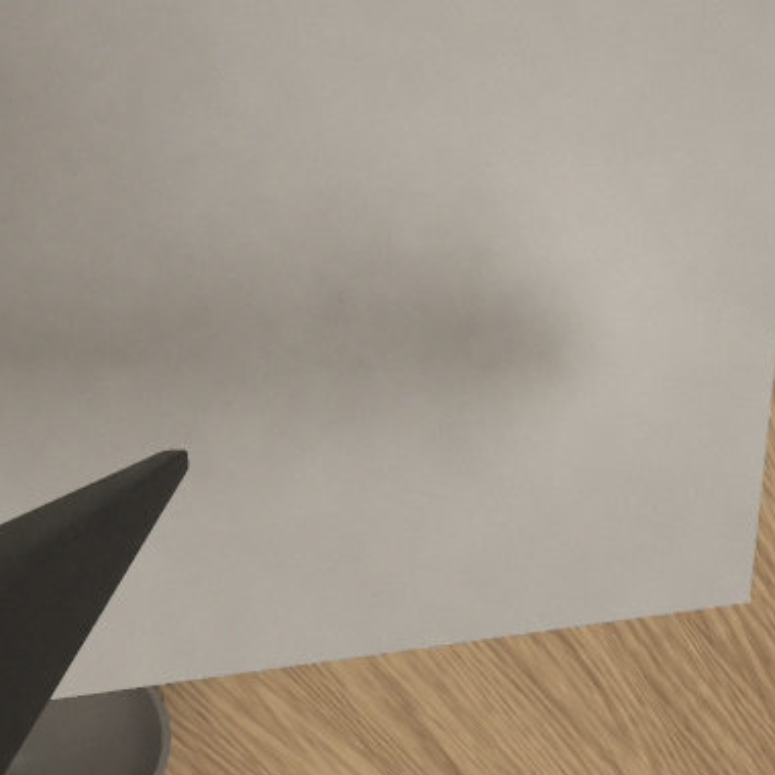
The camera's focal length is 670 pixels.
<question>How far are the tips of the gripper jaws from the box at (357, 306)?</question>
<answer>Distance is 59mm.</answer>
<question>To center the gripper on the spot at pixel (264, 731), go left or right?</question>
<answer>That's left.</answer>
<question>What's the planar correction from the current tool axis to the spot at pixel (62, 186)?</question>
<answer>Shift it 88mm left and 43mm up.</answer>
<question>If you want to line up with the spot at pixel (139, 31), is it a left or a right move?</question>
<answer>Going by the photo, left.</answer>
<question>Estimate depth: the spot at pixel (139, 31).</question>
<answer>132mm from the camera.</answer>
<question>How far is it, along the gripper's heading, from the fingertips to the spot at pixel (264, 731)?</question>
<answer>Something like 116mm.</answer>
